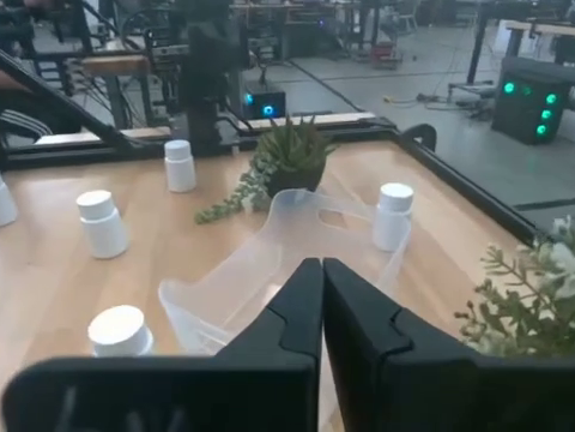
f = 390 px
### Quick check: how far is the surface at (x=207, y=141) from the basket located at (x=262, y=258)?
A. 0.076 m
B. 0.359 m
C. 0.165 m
B

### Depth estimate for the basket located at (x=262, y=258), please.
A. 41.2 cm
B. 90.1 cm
A

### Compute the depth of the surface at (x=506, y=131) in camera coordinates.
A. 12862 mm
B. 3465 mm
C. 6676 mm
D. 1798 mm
B

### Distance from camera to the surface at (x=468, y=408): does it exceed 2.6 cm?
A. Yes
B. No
A

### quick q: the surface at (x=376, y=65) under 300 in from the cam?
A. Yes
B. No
A

